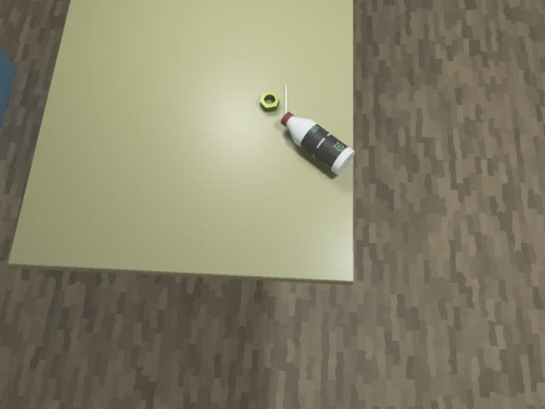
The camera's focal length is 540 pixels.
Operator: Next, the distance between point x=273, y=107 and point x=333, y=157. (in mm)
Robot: 186 mm.
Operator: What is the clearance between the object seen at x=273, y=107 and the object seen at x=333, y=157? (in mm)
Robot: 36 mm.
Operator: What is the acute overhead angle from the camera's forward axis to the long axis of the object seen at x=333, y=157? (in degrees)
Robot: 48°.
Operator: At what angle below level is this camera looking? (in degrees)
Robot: 69°.
